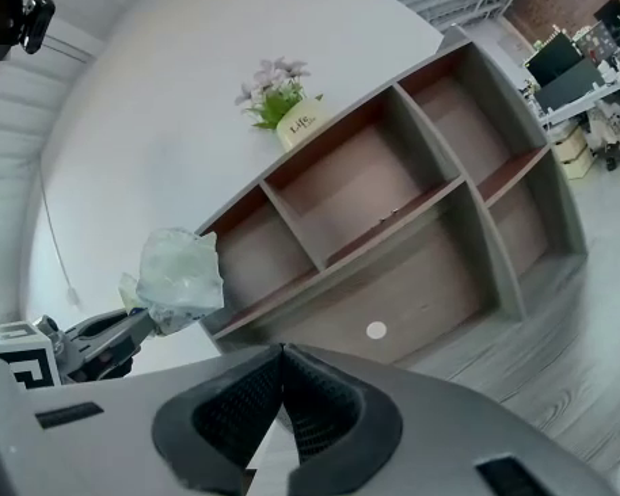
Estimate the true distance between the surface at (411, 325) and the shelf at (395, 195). 32.7 cm
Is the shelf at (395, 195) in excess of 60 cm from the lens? no
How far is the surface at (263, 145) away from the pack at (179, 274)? 41.4 cm
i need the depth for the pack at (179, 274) 18.5 cm
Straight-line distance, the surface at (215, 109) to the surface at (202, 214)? 31.3 cm
